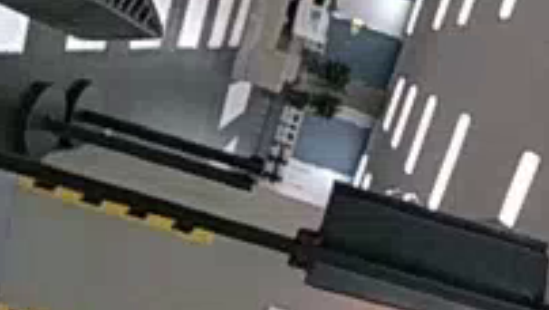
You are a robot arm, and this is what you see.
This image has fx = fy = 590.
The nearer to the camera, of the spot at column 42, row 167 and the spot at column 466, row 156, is the spot at column 42, row 167.
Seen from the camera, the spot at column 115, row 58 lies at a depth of 3.1 metres.
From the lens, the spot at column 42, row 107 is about 2.4 metres away.
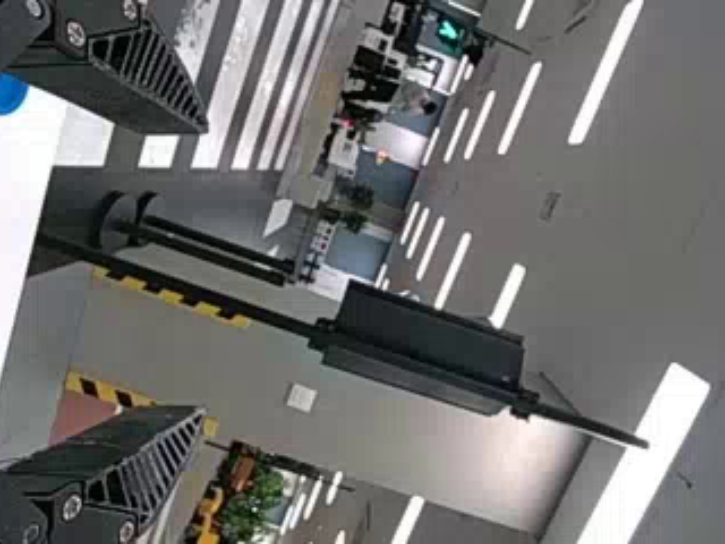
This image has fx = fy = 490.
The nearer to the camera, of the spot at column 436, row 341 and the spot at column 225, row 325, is the spot at column 436, row 341.
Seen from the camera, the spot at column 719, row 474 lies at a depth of 1.8 metres.
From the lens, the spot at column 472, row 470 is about 2.6 metres away.
